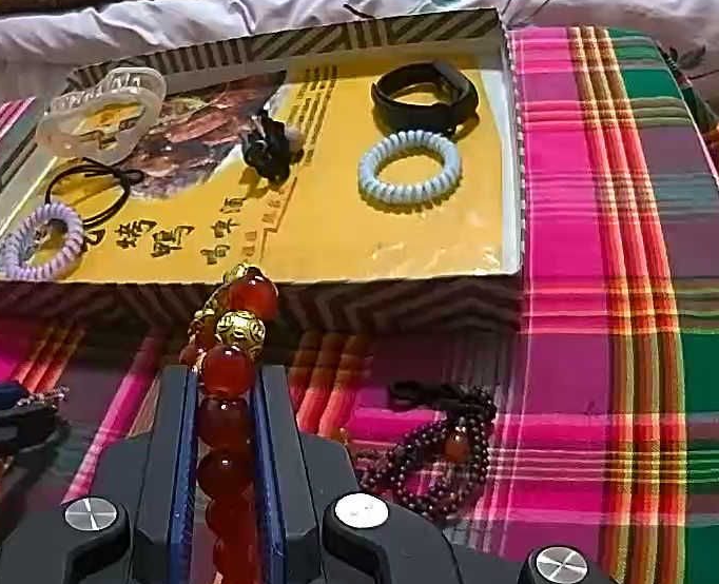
**Question:** Tell me whether the spot at pixel (33, 401) is closer to the camera than the spot at pixel (407, 81).
A: No
B: Yes
**Answer:** B

**Question:** If I'm looking through this camera, how far away is the spot at pixel (314, 13)?
A: 26 inches
B: 14 inches
**Answer:** A

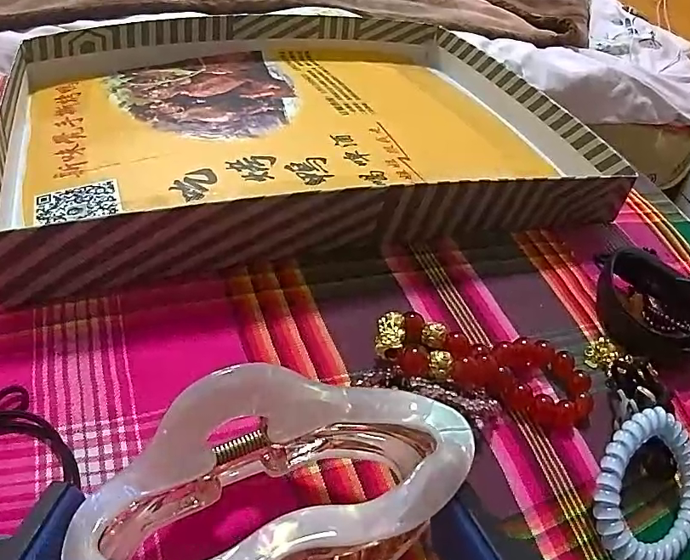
**Question:** Tell me whether the spot at pixel (144, 237) is closer to the camera than the spot at pixel (463, 499).
A: No
B: Yes
**Answer:** A

**Question:** If I'm looking through this camera, how far away is the spot at pixel (115, 183)?
A: 17 inches
B: 9 inches
**Answer:** B

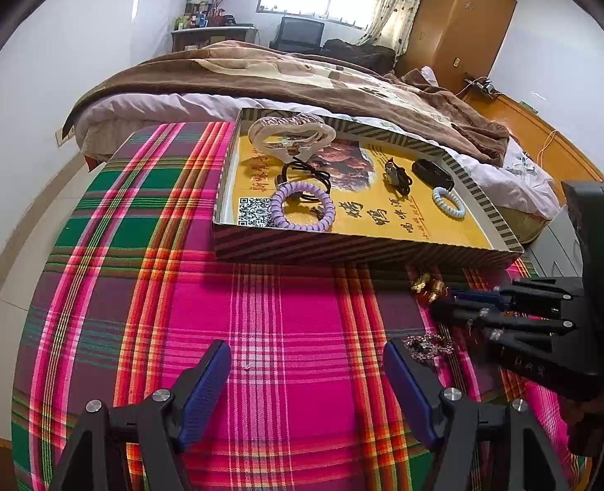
**Question:** Tell me whether the spot at pixel (466, 251) is closer to the camera than the spot at pixel (268, 368).
A: Yes
B: No
**Answer:** B

**Question:** If I'm looking through this camera, how far away is the spot at pixel (376, 271)?
A: 8 inches
B: 16 inches
**Answer:** A

